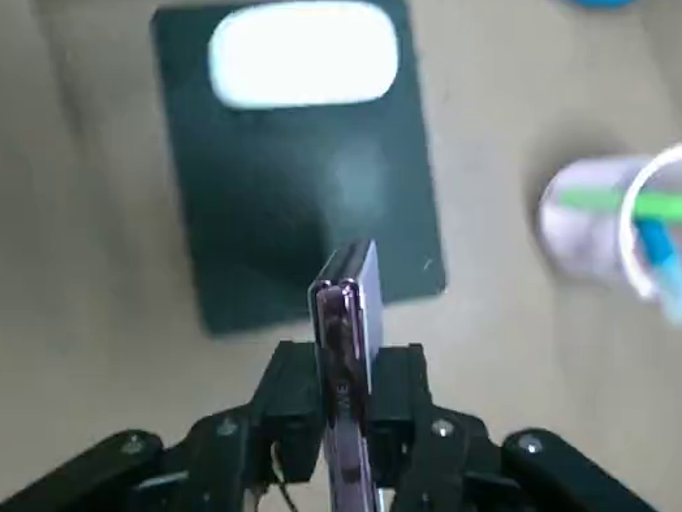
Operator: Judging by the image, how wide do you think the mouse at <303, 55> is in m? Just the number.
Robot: 0.062
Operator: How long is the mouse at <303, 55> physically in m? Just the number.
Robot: 0.115
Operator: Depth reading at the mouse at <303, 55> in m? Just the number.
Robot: 0.297
